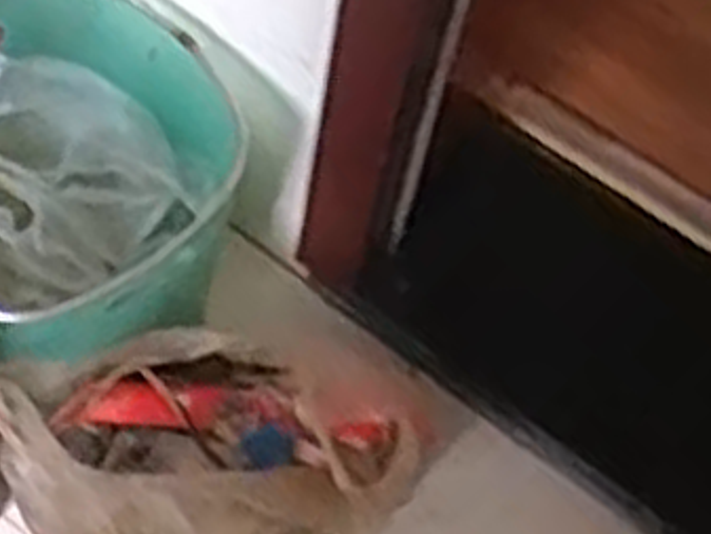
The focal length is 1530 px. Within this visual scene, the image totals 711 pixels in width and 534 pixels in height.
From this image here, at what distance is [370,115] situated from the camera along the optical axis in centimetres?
97.3

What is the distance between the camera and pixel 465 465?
3.814 ft

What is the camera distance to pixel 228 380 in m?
1.10

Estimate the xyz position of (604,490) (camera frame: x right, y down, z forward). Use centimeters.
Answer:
(18.3, 16.6, 117.2)

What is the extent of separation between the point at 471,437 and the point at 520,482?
1.86 inches

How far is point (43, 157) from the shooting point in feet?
3.42

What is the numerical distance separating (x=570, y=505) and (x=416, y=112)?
345mm

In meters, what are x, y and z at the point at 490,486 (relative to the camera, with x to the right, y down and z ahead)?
(0.099, 0.162, 1.160)

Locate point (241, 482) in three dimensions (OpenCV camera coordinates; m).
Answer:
(-0.079, 0.147, 1.055)

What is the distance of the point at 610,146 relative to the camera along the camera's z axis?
1267 mm

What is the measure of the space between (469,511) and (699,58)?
44.5 centimetres

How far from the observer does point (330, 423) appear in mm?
1068

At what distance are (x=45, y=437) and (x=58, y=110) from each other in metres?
0.22

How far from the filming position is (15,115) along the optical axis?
3.276ft

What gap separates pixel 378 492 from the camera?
1.06 metres

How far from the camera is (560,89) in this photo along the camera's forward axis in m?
1.27

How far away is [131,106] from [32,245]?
174mm
